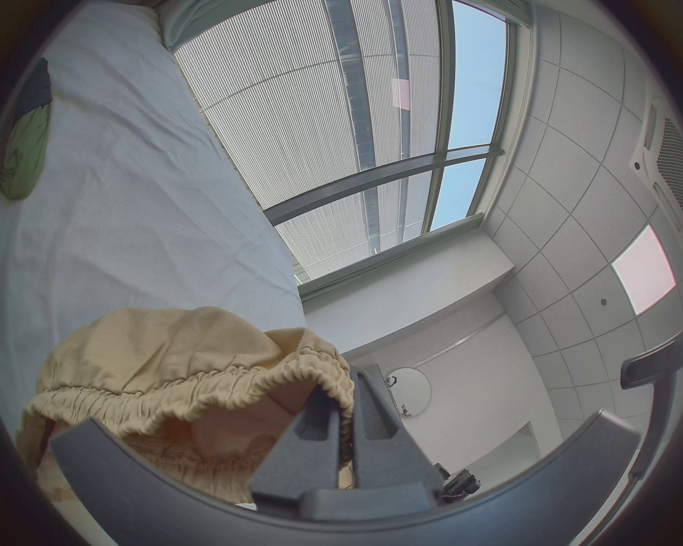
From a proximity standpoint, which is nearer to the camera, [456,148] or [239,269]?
[239,269]

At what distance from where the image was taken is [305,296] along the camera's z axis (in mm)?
2098

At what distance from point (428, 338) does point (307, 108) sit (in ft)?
9.502

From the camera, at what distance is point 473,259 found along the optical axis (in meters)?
2.133

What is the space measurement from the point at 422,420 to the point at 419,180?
295.0 centimetres

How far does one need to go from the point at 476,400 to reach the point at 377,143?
3.316 m

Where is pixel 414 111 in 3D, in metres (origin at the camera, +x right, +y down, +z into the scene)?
(0.568, -1.257, 1.075)

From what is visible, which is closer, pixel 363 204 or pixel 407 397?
pixel 363 204

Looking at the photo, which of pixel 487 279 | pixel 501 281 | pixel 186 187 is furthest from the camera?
pixel 501 281

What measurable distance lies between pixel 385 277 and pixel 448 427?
90.94 inches

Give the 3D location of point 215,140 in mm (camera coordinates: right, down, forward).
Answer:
(-659, -696, 715)

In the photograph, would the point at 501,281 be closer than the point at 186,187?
No

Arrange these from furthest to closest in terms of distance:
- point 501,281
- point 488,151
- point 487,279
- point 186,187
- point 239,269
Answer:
point 501,281 → point 487,279 → point 488,151 → point 239,269 → point 186,187

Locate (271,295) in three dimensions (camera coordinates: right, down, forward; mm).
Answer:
(-331, 107, 841)

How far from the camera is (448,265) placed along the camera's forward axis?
215.5cm

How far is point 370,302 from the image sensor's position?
6.876 ft

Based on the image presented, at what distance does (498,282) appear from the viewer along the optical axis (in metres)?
2.248

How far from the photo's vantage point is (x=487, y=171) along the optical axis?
5.764ft

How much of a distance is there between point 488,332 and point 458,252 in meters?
1.382

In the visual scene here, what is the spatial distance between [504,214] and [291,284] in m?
2.704

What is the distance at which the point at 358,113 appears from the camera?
1010mm

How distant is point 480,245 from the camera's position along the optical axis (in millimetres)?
2205

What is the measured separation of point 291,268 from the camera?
145.4 centimetres
